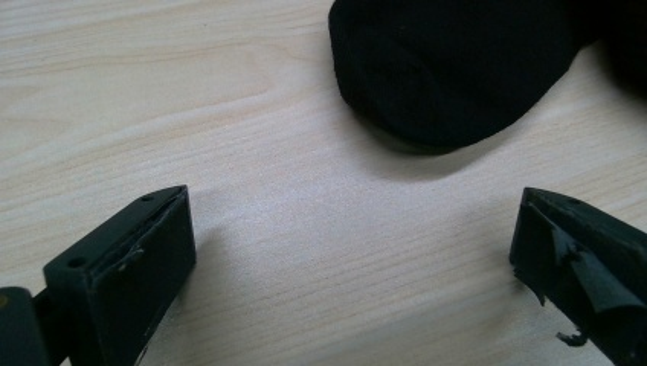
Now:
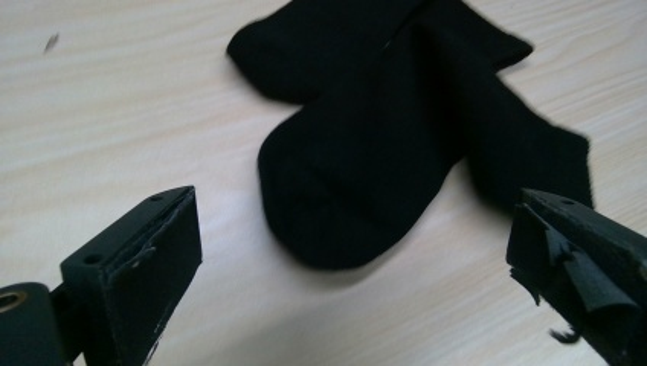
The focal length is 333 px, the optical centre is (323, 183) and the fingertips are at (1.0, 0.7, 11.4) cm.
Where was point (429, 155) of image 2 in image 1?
[549, 34]
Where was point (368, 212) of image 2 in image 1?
[471, 89]
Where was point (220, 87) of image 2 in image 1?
out of view
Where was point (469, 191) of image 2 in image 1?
[605, 80]
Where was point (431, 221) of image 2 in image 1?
[553, 110]
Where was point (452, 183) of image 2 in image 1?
[581, 69]
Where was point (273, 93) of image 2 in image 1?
out of view
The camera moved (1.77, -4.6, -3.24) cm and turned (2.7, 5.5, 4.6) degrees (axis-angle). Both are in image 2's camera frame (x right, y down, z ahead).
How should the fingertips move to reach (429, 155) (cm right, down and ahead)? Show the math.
Match in image 1: (549, 34)
Lens distortion: small
Corrected for the turn = (549, 34) rotated by (-2.7, -5.5, -4.6) degrees = (490, 45)
Disparity in y = 45 - 155 = -110 px
Pixels from centre = 45 - 183 = -138 px
Depth = (focal length × move down - pixels from centre × move ahead) / disparity = (333 × (-4.6) - (-138) × (-3.24)) / (-110) = (-1531.8 - 447.12) / (-110) = -1978.92 / (-110) = 18.0 cm
Right of the camera = (x - centre x) × depth / focal length = (429 - 323) × 18.0 / 333 = 5.7 cm
Down from the camera = (y - centre y) × depth / focal length = (155 - 183) × 18.0 / 333 = -1.5 cm
Offset = (right, down, depth) - fingertips = (5.7, -1.5, 18.0) - (1.0, 0.7, 11.4) = (4.7, -2.2, 6.6) cm
Between the fingers? no
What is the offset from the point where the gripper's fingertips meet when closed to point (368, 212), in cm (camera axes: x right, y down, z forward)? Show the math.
Match in image 1: (471, 89)
Lens distortion: small
Corrected for the turn = (471, 89) rotated by (-2.7, -5.5, -4.6) degrees = (426, 99)
Disparity in y = 99 - 212 = -113 px
Pixels from centre = 99 - 183 = -84 px
Depth = (focal length × move down - pixels from centre × move ahead) / disparity = (333 × (-4.6) - (-84) × (-3.24)) / (-113) = (-1531.8 - 272.16) / (-113) = -1803.96 / (-113) = 16.0 cm
Right of the camera = (x - centre x) × depth / focal length = (368 - 323) × 16.0 / 333 = 2.2 cm
Down from the camera = (y - centre y) × depth / focal length = (212 - 183) × 16.0 / 333 = 1.4 cm
Offset = (right, down, depth) - fingertips = (2.2, 1.4, 16.0) - (1.0, 0.7, 11.4) = (1.2, 0.7, 4.6) cm
Between the fingers? no
